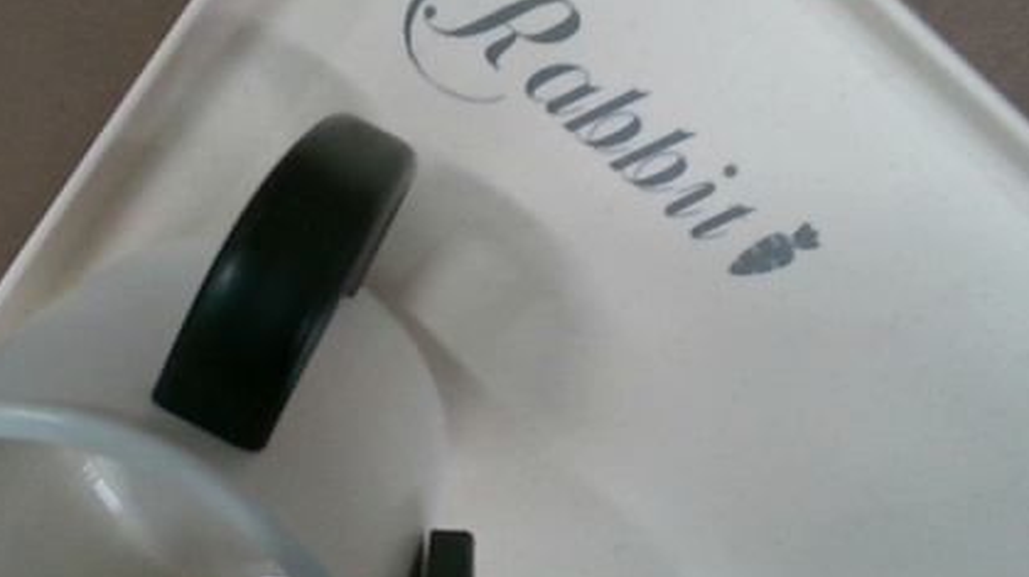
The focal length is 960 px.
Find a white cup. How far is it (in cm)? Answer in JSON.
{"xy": [23, 521], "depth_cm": 17.8}
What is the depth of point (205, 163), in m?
0.185
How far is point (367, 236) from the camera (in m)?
0.117
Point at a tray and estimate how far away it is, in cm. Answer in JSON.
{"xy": [846, 421], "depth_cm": 18.9}
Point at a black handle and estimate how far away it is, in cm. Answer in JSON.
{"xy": [305, 236], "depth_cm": 11.3}
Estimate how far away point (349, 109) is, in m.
0.179
